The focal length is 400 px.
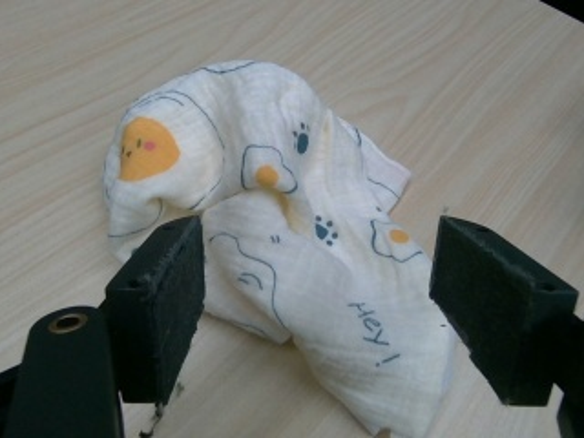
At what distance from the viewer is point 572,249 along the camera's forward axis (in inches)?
9.00

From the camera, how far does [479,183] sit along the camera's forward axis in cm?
24.7

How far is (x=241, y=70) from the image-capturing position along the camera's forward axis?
0.628 feet

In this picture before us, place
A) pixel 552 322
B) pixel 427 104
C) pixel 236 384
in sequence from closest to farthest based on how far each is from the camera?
1. pixel 552 322
2. pixel 236 384
3. pixel 427 104

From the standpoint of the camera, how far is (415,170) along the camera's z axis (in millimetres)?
246

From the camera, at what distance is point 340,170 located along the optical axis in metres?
0.21

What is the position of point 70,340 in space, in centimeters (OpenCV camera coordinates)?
(-3.5, 1.9, 6.2)

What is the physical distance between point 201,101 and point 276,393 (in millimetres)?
140

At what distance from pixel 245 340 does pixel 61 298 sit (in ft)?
0.28

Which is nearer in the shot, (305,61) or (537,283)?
(537,283)

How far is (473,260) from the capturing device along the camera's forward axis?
0.09 metres

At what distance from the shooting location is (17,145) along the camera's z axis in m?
0.22

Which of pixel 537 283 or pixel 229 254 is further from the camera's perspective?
pixel 229 254

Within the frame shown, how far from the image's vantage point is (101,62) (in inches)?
10.30

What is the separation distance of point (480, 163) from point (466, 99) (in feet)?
0.20

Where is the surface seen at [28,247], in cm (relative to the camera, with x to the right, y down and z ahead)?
(-12.8, 1.4, 18.8)

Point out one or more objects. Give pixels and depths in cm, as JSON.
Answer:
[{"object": "cloth", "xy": [281, 210], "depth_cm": 16.5}]

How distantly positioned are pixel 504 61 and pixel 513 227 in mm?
162
